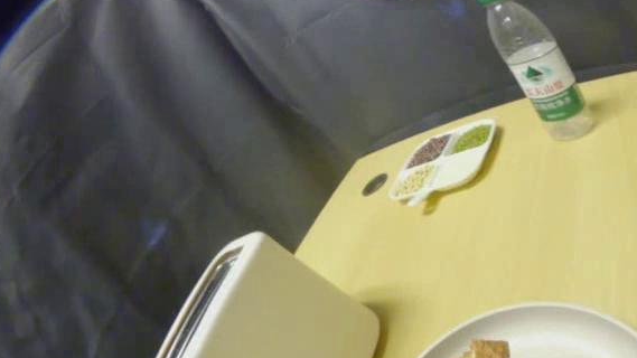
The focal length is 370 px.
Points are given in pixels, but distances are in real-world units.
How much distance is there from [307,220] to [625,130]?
743 millimetres

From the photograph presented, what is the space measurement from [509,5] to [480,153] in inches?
9.03

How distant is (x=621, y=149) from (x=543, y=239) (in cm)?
15.7

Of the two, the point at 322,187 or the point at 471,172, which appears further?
the point at 322,187

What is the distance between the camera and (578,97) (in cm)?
34.1

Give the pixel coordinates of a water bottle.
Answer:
(536, 63)

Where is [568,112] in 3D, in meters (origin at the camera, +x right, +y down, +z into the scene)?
(0.267, -0.104, 0.346)

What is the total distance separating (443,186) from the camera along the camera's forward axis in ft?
1.468

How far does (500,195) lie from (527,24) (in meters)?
0.229

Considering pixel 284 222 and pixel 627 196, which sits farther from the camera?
pixel 284 222

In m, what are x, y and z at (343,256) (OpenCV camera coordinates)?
(0.034, 0.125, 0.512)

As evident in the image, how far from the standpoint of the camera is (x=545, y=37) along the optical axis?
0.321 meters

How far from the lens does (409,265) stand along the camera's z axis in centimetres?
38.4

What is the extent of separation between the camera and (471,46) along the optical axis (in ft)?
2.055

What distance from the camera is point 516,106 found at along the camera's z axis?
533 mm

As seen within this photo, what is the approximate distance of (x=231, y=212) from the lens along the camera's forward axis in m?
0.866

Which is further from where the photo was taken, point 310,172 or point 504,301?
point 310,172

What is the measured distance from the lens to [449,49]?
0.656 meters

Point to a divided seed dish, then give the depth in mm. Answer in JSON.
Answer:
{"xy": [445, 161], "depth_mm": 495}
